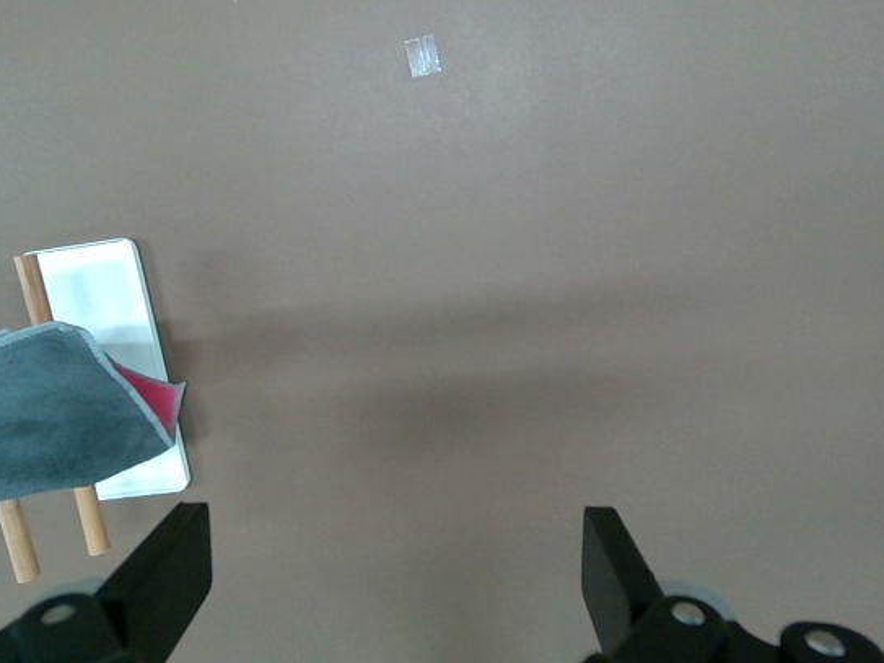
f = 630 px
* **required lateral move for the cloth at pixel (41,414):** left
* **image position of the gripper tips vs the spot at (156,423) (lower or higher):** lower
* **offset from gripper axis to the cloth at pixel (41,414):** 28.2 centimetres left; 6.2 centimetres down
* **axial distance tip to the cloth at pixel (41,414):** 28.9 centimetres
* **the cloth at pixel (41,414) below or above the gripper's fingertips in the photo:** above
